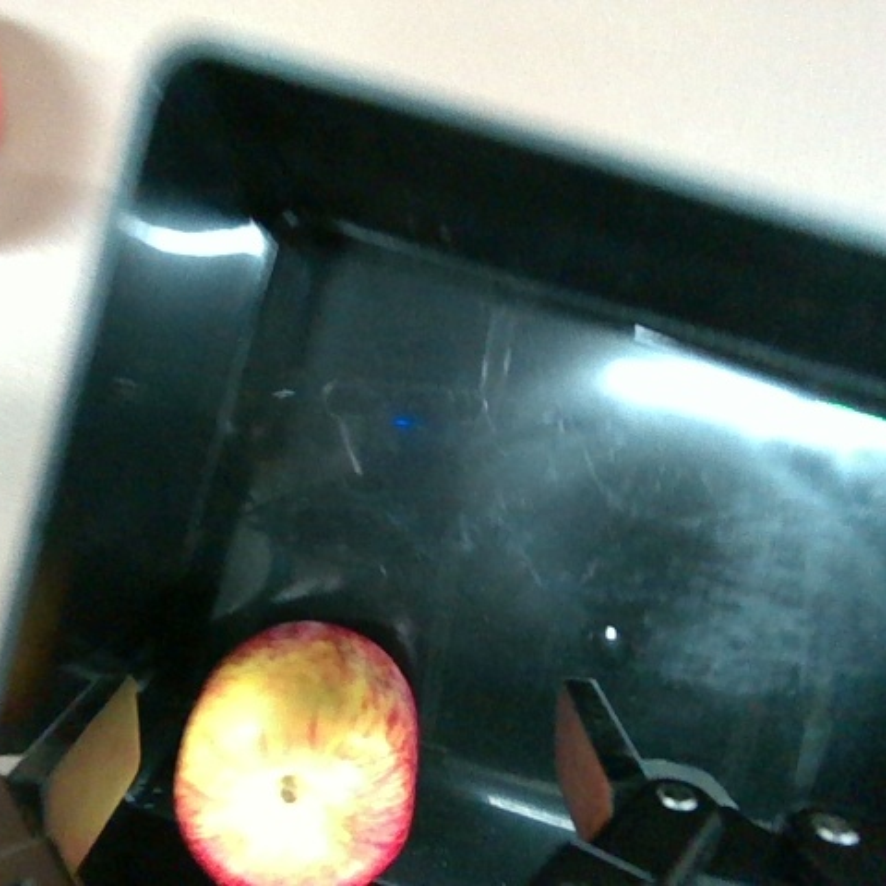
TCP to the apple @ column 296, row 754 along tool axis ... 1 inch
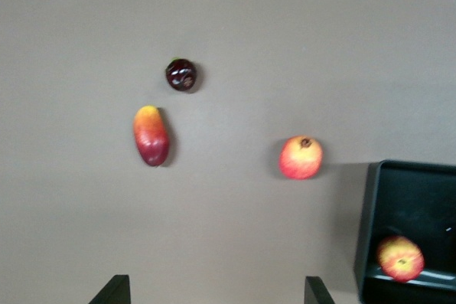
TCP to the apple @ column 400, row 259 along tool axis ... 13 inches
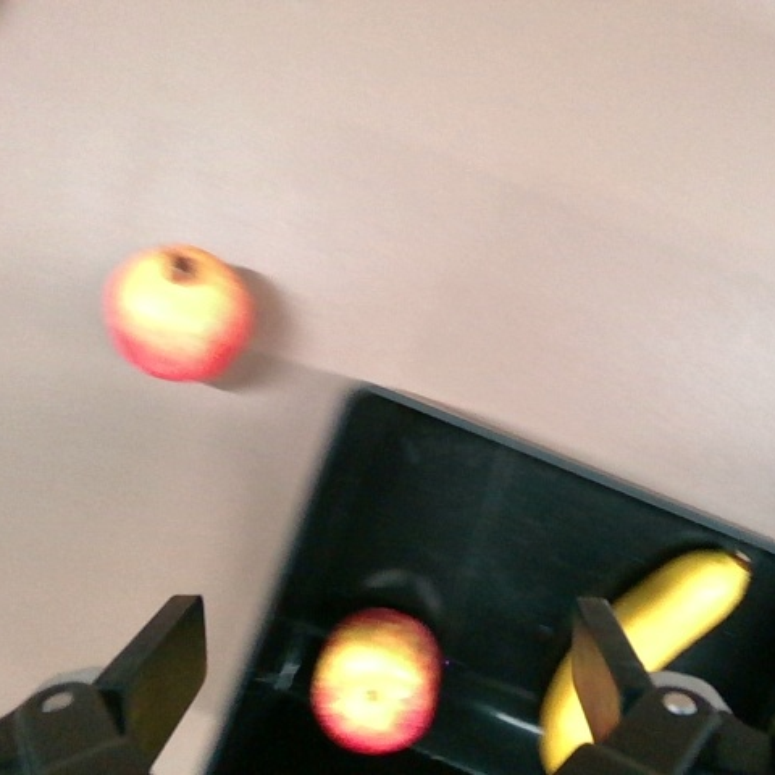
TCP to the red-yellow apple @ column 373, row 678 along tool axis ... 7 inches
